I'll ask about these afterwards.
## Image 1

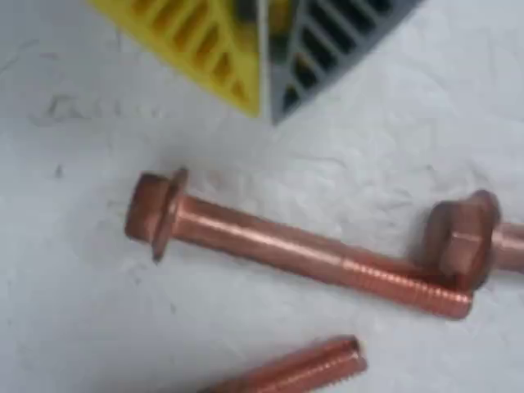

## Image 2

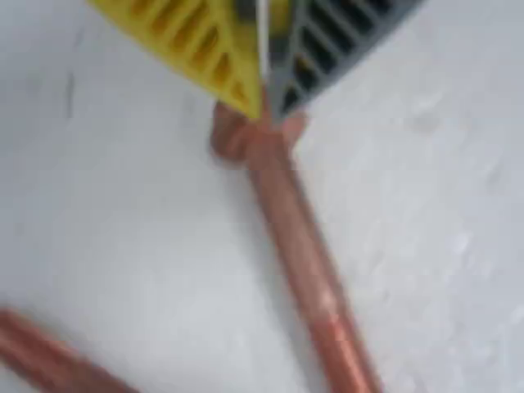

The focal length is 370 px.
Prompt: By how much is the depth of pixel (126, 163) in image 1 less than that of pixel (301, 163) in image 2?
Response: 34 millimetres

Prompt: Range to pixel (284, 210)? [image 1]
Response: 142 millimetres

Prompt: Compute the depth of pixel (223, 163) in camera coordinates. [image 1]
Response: 141 millimetres

